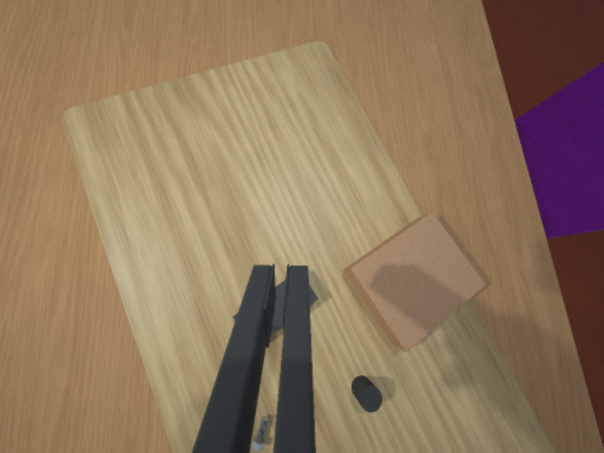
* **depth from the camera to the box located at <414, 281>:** 239mm.
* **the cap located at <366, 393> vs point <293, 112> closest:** The cap located at <366, 393>.
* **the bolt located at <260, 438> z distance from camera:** 211mm.
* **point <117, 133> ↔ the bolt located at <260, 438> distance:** 343mm.
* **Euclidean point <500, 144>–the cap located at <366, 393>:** 363mm.
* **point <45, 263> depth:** 230mm.
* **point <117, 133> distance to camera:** 264mm.
